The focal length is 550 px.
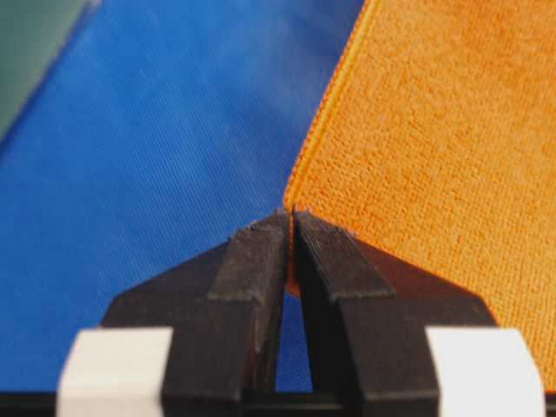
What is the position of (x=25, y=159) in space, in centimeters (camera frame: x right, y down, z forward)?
(-10.4, -2.0, 23.7)

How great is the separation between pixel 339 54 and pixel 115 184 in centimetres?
11.0

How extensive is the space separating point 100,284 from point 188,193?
5.0cm

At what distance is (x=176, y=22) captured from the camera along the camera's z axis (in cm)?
25.3

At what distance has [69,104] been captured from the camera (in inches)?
9.59

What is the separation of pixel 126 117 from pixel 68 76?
0.119ft

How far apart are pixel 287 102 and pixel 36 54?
0.120 metres

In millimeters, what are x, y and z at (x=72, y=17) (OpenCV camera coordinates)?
(-92, -88, 259)

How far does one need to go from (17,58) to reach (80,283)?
0.372 ft

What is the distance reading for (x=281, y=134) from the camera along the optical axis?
22.9 cm

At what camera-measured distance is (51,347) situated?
21.2 cm

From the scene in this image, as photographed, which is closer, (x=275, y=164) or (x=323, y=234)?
(x=323, y=234)

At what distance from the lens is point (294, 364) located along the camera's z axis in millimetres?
201

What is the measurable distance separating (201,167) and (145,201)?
0.088ft

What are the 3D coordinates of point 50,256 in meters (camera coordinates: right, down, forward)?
(-0.088, 0.021, 0.223)

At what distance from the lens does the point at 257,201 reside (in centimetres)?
22.0

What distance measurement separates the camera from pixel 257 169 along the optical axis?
0.225 m

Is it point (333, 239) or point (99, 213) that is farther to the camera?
point (99, 213)

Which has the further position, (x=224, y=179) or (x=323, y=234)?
(x=224, y=179)

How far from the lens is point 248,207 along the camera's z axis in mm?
220

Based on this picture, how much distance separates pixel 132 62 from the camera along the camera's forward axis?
0.248 m
